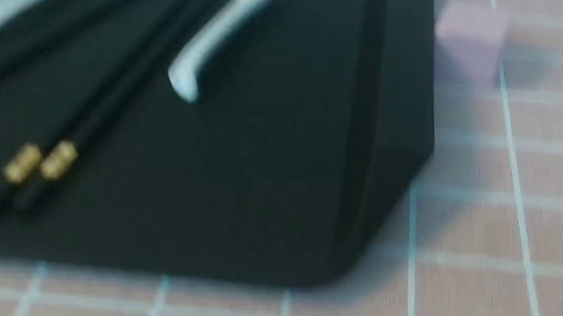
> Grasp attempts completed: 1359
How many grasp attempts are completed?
1359 grasp attempts
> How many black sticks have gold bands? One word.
Two
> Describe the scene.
A large black box-like object sits on a pinkish surface with a pale grid pattern. Slim black sticks with gold bands and a white piece with a bent end appear over it. A small pale pink block is near the top right, and the picture is blurry.
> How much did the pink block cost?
I can't tell its price from a photo.
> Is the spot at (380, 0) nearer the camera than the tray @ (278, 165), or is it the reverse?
the tray @ (278, 165)
